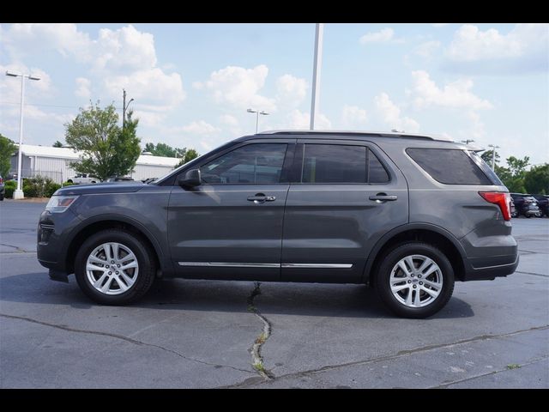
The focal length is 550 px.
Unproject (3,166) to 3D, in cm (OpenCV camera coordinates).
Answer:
(-3016, -444, 6128)

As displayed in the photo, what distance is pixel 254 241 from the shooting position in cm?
576

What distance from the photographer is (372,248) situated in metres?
5.73

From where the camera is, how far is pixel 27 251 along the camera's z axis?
32.7 feet

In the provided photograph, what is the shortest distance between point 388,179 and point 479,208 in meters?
0.99

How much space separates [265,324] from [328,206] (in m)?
1.36

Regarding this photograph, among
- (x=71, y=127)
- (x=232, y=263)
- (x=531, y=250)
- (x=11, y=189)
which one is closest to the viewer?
(x=232, y=263)

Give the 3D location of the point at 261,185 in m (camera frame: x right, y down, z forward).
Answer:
(-0.14, -0.21, 5.85)

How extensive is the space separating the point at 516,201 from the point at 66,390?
4115 centimetres

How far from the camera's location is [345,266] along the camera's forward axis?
5.73 metres

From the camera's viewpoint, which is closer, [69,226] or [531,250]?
[69,226]

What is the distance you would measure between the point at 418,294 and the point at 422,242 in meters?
0.56

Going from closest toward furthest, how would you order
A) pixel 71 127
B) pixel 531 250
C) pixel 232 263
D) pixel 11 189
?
pixel 232 263, pixel 531 250, pixel 11 189, pixel 71 127

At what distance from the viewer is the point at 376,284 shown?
580 centimetres

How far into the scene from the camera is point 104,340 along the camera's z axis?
476 centimetres

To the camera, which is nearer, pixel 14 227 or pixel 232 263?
pixel 232 263

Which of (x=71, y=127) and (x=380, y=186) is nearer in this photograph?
(x=380, y=186)

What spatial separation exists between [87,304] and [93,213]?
1.00m

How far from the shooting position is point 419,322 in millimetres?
5695

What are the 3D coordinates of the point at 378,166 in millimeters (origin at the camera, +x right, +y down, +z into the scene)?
(1118, -419, 5898)

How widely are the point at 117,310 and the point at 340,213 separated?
2567 millimetres

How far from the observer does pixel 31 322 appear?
208 inches

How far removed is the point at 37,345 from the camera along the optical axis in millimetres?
4578
